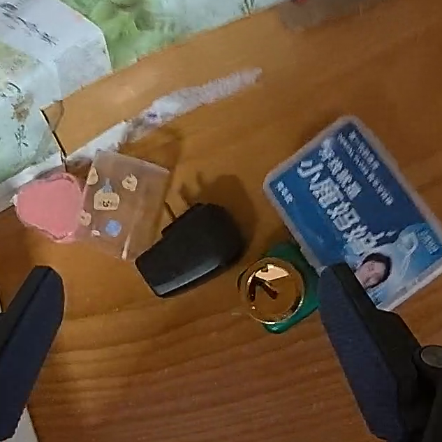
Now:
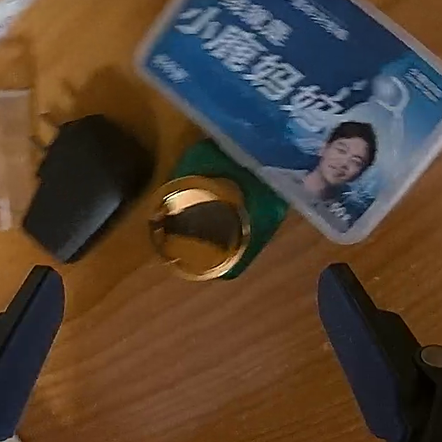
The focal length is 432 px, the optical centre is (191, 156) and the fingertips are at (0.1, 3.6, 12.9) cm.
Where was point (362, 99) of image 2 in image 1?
[390, 241]
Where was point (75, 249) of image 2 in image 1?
[171, 289]
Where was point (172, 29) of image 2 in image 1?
[293, 169]
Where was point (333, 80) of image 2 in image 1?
[377, 226]
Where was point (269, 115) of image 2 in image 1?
[335, 238]
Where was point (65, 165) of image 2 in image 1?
[184, 230]
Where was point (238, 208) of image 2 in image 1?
[299, 287]
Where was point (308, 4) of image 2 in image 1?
[375, 179]
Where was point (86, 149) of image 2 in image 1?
[203, 224]
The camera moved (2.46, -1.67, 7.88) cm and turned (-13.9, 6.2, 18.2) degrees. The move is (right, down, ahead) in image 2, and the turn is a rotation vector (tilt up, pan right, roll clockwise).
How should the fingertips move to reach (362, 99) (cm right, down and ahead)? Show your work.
Same point in image 1: (390, 241)
Lens distortion: too large to triangulate
Depth ≈ 10.9 cm
Right of the camera ≈ 4.6 cm
Down from the camera ≈ -1.5 cm
Offset = (right, down, depth) − fingertips = (4.6, -1.5, 10.9) − (0.1, 3.6, 12.9) = (4.5, -5.1, -2.0) cm
Between the fingers? no
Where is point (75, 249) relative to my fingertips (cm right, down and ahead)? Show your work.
Same point in image 1: (171, 289)
Lens distortion: too large to triangulate
Depth ≈ 16.4 cm
Right of the camera ≈ -4.6 cm
Down from the camera ≈ 3.7 cm
Offset = (right, down, depth) − fingertips = (-4.6, 3.7, 16.4) − (0.1, 3.6, 12.9) = (-4.7, 0.1, 3.5) cm
Between the fingers? no
